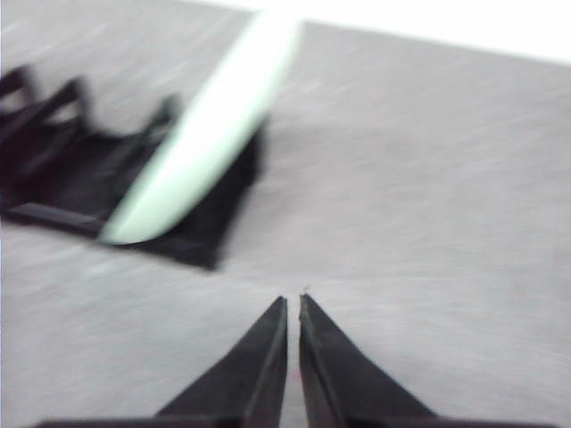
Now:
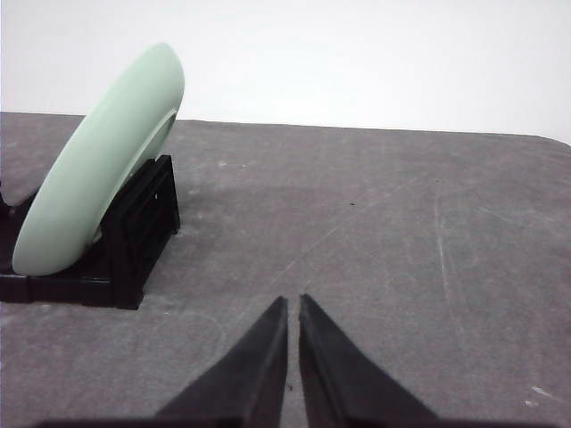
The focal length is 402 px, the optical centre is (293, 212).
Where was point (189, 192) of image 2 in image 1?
[274, 125]
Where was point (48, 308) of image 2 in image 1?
[142, 258]
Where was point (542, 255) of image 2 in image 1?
out of view
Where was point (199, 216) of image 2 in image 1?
[285, 161]
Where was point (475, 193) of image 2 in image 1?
out of view
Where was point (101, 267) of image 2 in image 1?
[189, 232]
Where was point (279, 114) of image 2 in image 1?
[388, 16]
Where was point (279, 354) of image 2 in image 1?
on the gripper
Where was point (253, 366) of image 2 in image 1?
on the gripper
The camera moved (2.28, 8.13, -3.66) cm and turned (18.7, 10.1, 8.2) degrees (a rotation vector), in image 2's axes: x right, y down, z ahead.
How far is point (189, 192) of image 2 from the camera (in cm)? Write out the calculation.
In image 1: (274, 125)
Lens distortion: small
With the camera's turn undone = (274, 125) rotated by (-18.7, -10.1, -8.2) degrees = (199, 266)
Parallax in y = 266 − 192 = 74 px
Pixels from centre = 266 − 212 = 54 px
Depth = (focal length × move down − pixels from centre × move ahead) / parallax = (402 × 8.13 − 54 × (-3.66)) / 74 = (3268.26 − (-197.64)) / 74 = 3465.9 / 74 = 46.8 cm
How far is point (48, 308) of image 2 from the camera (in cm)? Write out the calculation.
In image 1: (142, 258)
Lens distortion: small
With the camera's turn undone = (142, 258) rotated by (-18.7, -10.1, -8.2) degrees = (51, 446)
Parallax in y = 446 − 308 = 138 px
Pixels from centre = 446 − 212 = 234 px
Depth = (focal length × move down − pixels from centre × move ahead) / parallax = (402 × 8.13 − 234 × (-3.66)) / 138 = (3268.26 − (-856.44)) / 138 = 4124.7 / 138 = 29.9 cm
